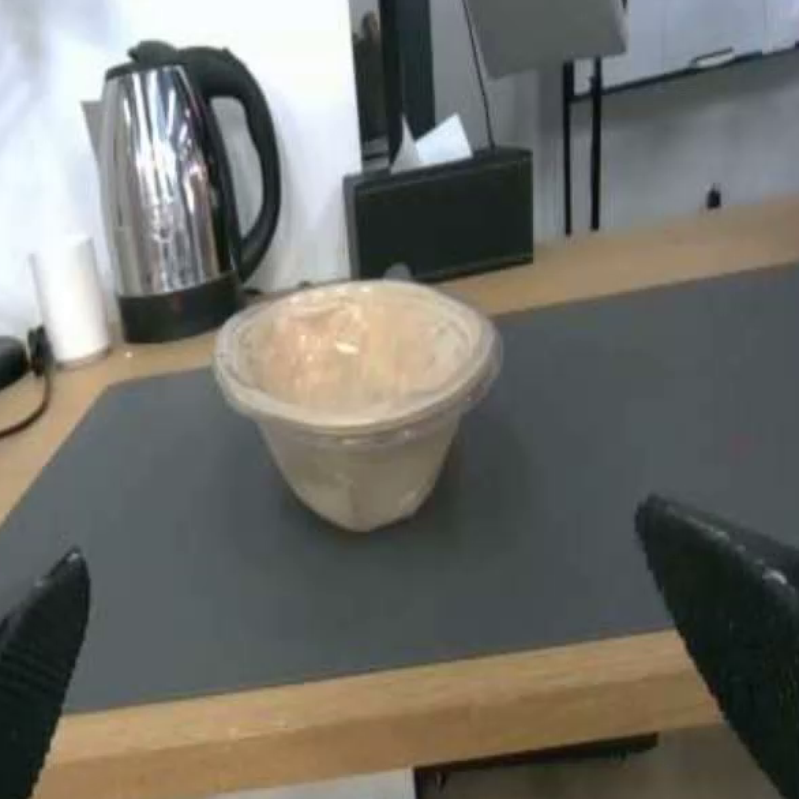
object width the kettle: 20.0cm
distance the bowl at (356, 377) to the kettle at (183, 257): 36.8cm
